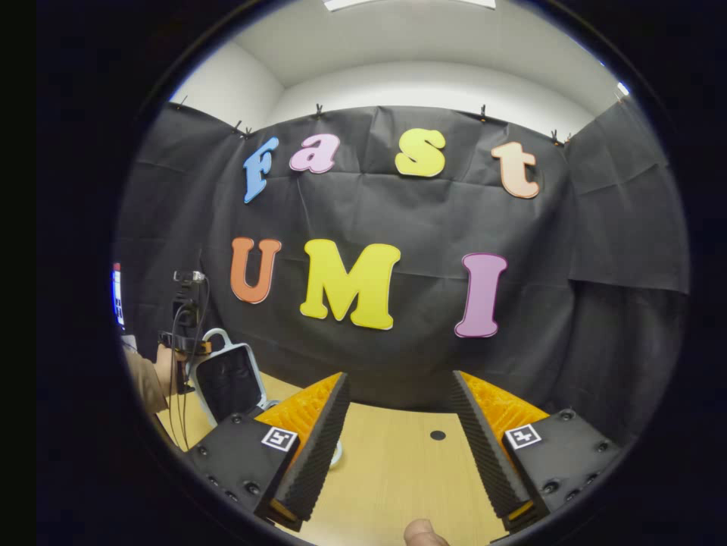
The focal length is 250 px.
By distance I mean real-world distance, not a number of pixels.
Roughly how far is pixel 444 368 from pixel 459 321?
0.203 metres

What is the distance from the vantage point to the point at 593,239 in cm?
66.1

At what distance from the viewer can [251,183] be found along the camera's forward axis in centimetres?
110.4

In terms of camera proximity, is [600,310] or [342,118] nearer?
[600,310]

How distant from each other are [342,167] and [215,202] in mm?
817

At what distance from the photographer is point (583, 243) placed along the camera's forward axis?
0.716 meters

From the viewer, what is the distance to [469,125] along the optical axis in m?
0.829

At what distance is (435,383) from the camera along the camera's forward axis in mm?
804

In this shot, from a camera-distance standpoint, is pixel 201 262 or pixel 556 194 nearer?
pixel 556 194

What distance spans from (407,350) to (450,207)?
1.953 ft

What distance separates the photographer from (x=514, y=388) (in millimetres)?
752

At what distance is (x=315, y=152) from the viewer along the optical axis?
3.215 ft

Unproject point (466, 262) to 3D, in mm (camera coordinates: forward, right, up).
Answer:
(792, 345, 49)

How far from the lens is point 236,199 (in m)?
1.140

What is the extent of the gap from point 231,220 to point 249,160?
39.0 cm

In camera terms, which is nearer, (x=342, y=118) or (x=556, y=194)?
(x=556, y=194)

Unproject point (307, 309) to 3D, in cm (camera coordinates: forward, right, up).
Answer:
(91.5, -21.5, -15.1)

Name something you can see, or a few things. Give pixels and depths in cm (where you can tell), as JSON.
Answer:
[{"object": "lid", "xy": [229, 383]}, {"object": "table", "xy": [400, 470], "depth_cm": 49.2}]
